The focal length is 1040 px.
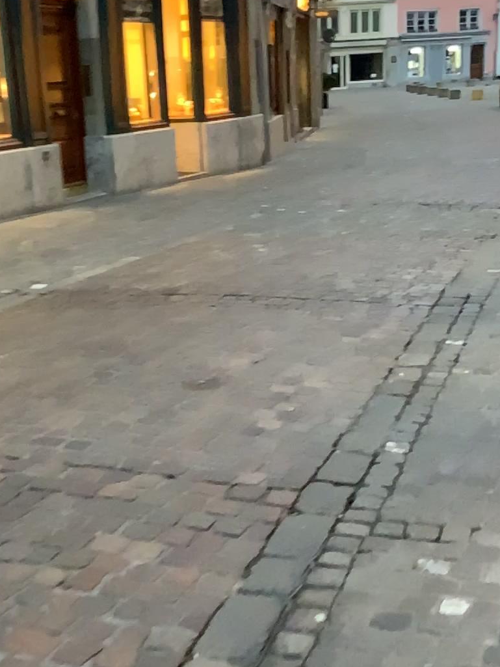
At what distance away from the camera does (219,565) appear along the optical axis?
2.82 m

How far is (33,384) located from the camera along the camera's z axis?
439cm

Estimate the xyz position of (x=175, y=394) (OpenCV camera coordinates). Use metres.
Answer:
(-0.30, 0.25, 4.22)

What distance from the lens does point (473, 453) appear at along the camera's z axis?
359 cm

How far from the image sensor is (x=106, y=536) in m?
2.98

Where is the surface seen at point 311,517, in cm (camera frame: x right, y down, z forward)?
(19, 55, 313)

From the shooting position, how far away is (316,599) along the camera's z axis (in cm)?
263

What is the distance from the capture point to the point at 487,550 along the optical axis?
9.35 feet

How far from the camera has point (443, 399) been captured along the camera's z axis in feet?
13.7

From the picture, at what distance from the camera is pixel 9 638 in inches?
96.3

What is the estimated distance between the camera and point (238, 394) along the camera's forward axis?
4.21 meters
